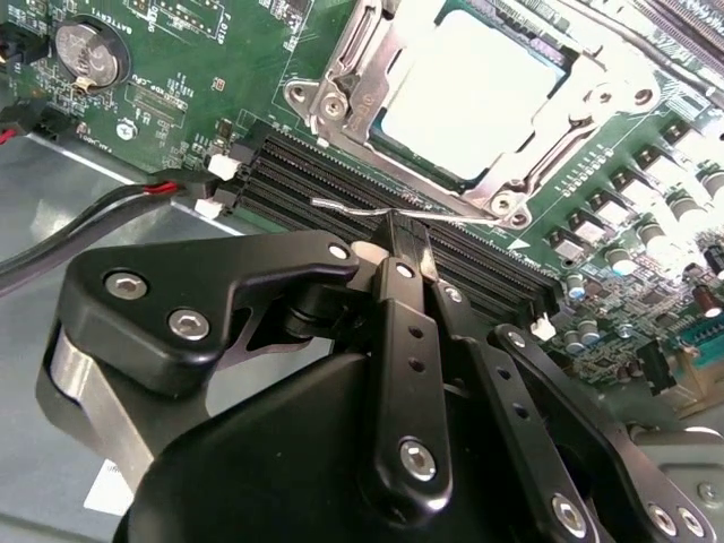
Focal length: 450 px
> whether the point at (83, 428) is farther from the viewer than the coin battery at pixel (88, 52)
no
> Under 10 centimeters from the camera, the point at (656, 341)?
no
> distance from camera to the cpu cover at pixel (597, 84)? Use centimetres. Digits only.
13.1
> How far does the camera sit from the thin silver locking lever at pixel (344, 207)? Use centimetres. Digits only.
17.6
